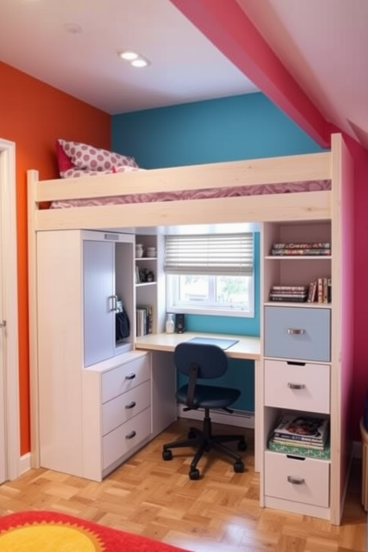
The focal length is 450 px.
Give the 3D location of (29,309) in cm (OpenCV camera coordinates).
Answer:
(-104, 23, 306)

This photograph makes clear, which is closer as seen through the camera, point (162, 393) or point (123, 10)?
point (123, 10)

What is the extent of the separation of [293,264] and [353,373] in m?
0.89

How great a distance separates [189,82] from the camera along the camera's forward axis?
10.7ft

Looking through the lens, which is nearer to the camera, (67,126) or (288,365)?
(288,365)

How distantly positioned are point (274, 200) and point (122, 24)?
125cm

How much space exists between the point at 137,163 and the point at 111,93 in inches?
24.8

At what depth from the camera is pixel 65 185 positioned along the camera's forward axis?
2966 mm

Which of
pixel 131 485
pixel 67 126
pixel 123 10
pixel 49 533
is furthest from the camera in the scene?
pixel 67 126

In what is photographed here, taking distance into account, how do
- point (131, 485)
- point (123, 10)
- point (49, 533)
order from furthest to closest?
point (131, 485), point (123, 10), point (49, 533)

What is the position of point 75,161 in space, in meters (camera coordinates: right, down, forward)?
(-0.75, -0.80, 3.13)

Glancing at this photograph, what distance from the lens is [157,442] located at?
3475mm

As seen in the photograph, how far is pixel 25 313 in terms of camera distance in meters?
3.05

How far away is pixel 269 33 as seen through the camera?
64.7 inches

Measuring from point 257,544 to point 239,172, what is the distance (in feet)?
6.33

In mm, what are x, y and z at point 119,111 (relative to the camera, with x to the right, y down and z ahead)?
(-559, -1424, 3904)

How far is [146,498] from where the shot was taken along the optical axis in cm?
268

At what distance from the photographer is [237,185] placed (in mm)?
2528

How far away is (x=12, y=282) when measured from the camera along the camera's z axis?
2.93 m

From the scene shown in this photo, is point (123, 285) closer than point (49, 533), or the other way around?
point (49, 533)

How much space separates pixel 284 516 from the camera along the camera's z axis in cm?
249

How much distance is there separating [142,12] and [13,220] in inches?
57.9

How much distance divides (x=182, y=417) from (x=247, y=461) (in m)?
0.91
